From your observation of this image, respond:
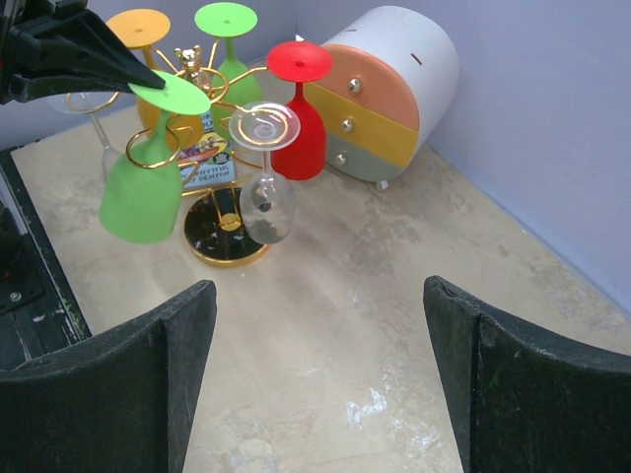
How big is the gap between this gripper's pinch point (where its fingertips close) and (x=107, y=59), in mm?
302

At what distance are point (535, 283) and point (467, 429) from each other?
2.097 feet

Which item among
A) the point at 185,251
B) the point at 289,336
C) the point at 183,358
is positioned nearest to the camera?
the point at 183,358

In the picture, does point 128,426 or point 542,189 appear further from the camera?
point 542,189

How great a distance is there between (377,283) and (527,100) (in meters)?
0.39

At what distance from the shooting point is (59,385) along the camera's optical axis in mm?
61

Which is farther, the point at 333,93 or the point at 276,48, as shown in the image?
the point at 333,93

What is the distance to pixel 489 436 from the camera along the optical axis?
0.09m

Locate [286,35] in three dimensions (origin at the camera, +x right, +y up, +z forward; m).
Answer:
(-0.094, 0.541, 1.010)

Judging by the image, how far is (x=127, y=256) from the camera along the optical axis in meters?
0.63

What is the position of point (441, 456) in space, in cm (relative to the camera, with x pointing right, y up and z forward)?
(15.8, -28.6, 50.9)

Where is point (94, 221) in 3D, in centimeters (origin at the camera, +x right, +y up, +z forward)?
(-39.5, 3.5, 66.6)

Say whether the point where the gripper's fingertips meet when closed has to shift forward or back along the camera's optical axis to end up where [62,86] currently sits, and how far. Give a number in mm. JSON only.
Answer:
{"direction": "forward", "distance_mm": 154}

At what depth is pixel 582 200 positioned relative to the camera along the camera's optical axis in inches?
24.76

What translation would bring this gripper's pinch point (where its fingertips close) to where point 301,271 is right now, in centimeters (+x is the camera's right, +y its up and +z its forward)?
(-3.3, -3.4, 49.2)

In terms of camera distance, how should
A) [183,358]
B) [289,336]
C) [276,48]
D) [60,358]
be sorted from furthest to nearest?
[289,336] > [276,48] > [183,358] > [60,358]

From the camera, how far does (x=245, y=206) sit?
1.538 feet

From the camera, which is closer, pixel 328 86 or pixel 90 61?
pixel 90 61

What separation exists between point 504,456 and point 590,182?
659mm

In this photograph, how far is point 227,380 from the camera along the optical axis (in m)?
0.54

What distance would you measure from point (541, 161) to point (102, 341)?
0.72 metres

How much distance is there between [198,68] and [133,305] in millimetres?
372

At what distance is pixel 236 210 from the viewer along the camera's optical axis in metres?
0.67

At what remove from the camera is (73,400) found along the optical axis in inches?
2.54

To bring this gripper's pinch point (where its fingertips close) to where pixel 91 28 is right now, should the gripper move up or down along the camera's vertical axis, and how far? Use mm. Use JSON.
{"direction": "up", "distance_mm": 197}

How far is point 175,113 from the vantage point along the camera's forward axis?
13.96 inches

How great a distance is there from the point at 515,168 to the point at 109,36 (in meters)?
0.65
